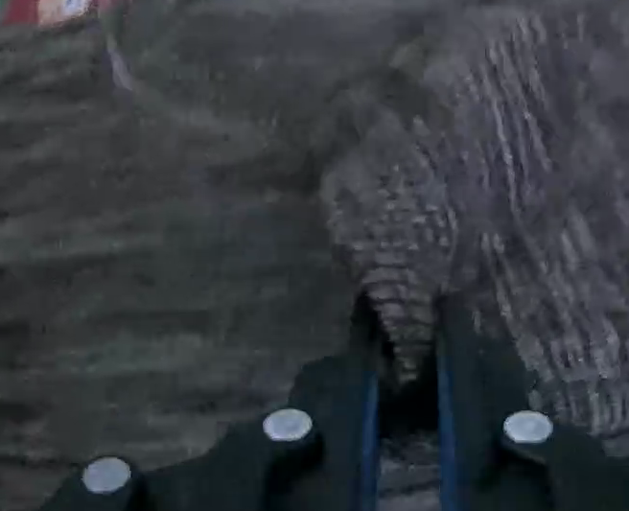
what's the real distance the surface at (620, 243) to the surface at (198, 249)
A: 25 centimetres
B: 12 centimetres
B
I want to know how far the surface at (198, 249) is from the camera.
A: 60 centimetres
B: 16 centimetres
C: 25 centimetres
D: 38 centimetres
B
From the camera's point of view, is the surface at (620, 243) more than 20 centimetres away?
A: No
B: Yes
A
